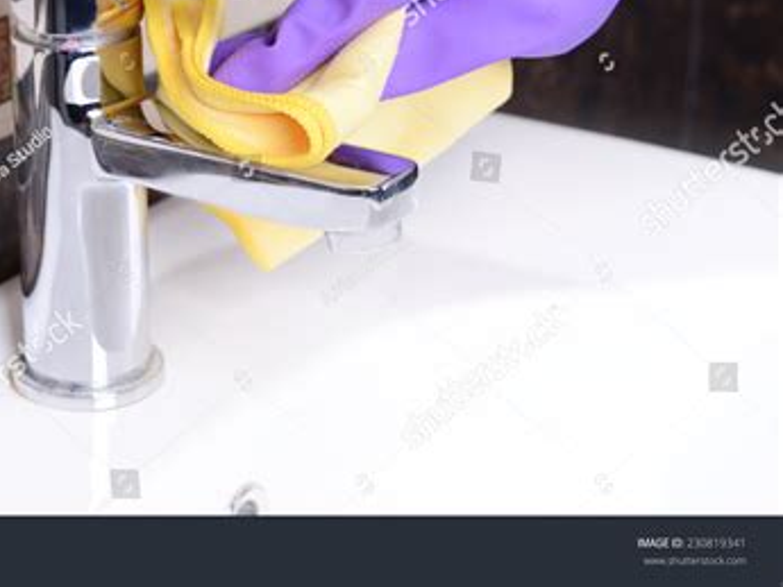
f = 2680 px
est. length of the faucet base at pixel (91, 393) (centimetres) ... 5.1
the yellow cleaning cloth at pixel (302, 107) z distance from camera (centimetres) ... 88.4
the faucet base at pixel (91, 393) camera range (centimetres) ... 95.7
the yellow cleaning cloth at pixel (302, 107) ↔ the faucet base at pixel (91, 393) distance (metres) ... 0.144
